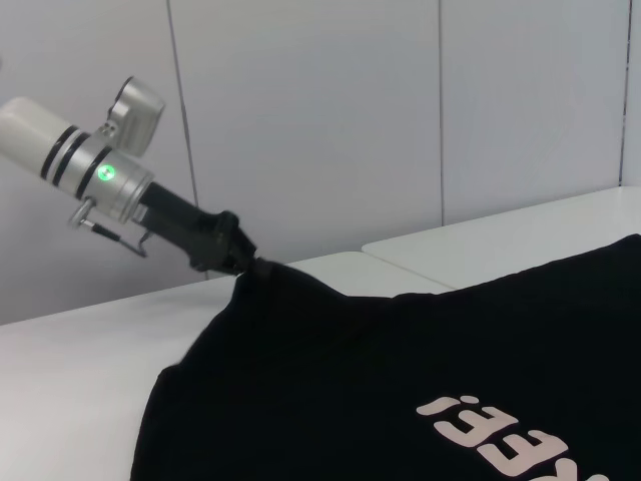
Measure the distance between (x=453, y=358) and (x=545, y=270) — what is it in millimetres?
268

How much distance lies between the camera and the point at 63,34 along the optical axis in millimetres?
731

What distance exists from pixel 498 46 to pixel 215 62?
0.45 m

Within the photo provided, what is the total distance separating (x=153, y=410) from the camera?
477 mm

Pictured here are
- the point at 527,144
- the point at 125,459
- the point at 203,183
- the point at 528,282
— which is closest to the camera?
the point at 125,459

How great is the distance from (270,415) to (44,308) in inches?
18.11

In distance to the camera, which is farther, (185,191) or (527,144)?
(527,144)

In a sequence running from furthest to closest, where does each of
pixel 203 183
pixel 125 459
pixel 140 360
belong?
pixel 203 183 → pixel 140 360 → pixel 125 459

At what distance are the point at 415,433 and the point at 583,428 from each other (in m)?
0.11

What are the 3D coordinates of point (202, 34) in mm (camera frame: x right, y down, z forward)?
(-160, -268, 790)

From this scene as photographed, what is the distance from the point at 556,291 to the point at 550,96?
48.0cm

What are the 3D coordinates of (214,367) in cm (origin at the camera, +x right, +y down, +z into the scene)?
(-9.9, 11.1, 53.9)

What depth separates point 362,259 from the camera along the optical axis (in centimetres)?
84.6

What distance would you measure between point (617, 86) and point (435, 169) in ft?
1.26

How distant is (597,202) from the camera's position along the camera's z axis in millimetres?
1051

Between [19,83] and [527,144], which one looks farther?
[527,144]

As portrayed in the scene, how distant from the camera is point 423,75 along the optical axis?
923 mm

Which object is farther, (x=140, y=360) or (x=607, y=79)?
(x=607, y=79)

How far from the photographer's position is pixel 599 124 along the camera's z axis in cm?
108.1

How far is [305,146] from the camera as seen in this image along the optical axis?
2.884 ft

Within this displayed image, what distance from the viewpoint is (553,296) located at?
653 millimetres

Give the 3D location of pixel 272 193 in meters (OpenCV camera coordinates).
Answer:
(-0.078, -0.070, 0.876)

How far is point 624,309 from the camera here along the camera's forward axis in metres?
0.61
